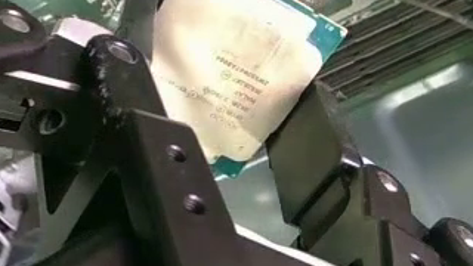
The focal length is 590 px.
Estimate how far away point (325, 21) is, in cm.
14.1
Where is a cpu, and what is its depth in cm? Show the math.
Position in the image: (238, 59)
Opposite edges: (155, 4), (290, 110)
Size in pixels = sqrt((290 - 155)^2 + (110 - 4)^2) = 172 px
True size: about 4.4 cm
Depth = focal length * true size / size in pixels = 590 * 4.4 / 172 = 15.1 cm
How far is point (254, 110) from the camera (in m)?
0.150
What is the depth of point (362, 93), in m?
0.315
